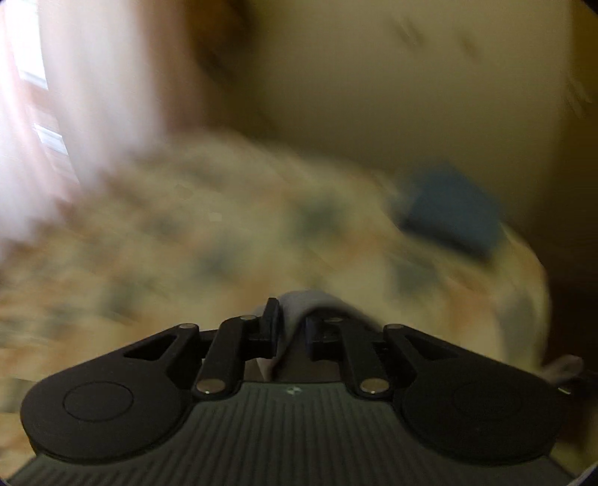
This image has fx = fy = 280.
Could you check which is nearer to the camera, the spot at pixel <100, 51> or the spot at pixel <234, 95>? The spot at pixel <100, 51> and the spot at pixel <234, 95> differ in depth, and the closer of them is the spot at pixel <100, 51>.
distance camera the spot at pixel <501, 182>
[meters] The depth of the spot at pixel <501, 182> is 1.23 m.
For this image, determine the depth of the spot at pixel <72, 318>. [meters] The spot at pixel <72, 318> sits 0.54 m from the camera.
What's the depth to the spot at pixel <290, 99>? [meters] The picture puts the spot at pixel <290, 99> at a depth of 1.80 m.
How far off is the spot at pixel <411, 62> from whoever took this picture? [meters] In camera coordinates, the spot at pixel <411, 62> has a depth of 1.16 m.
In this picture, how far from the camera is the spot at pixel <332, 90>? [meters] Along the camera's viewing axis, the spot at pixel <332, 90> is 1.56 m out.
What distance separates the spot at pixel <332, 90> from the spot at pixel <72, 318>? [meters] The spot at pixel <72, 318> lies at a distance from the spot at pixel <332, 90> of about 1.73 m.
Distance between the spot at pixel <234, 95> and the spot at pixel <501, 182> please
[meters] Measured point to point, the spot at pixel <234, 95> and the spot at pixel <501, 182> are 1.84 m apart.
